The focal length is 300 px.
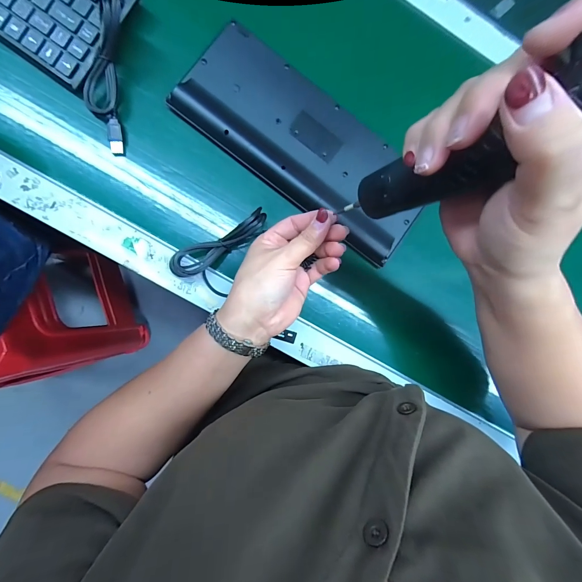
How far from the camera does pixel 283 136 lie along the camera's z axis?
1.093ft

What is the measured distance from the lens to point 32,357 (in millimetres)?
570

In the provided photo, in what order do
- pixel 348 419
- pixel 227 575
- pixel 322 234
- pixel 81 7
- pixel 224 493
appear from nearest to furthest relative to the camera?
1. pixel 227 575
2. pixel 224 493
3. pixel 348 419
4. pixel 322 234
5. pixel 81 7

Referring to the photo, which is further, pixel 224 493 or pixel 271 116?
pixel 271 116

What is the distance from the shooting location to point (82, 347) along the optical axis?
72.6 cm

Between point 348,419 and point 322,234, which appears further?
point 322,234

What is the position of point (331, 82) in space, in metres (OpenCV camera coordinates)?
(0.045, -0.236, 0.336)

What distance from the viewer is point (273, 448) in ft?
0.662

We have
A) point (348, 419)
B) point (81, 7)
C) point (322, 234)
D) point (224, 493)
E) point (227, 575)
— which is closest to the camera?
point (227, 575)

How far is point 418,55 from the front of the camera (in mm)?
313

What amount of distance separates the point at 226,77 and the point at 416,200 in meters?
0.264

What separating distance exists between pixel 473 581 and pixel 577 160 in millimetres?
182

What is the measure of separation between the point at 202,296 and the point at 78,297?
0.958 metres

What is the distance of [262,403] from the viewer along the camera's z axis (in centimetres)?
26.0

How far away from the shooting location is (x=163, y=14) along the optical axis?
0.333 m

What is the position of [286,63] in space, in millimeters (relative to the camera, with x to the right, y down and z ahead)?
(-5, -254, 332)

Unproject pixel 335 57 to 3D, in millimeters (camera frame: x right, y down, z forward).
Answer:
(49, -261, 333)

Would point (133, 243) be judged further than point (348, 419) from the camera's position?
Yes

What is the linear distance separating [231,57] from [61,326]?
63.4 centimetres

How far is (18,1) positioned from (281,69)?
10.42 inches

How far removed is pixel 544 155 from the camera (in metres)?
0.116

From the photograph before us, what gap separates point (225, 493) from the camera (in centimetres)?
17.4

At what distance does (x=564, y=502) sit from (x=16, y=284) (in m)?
0.673
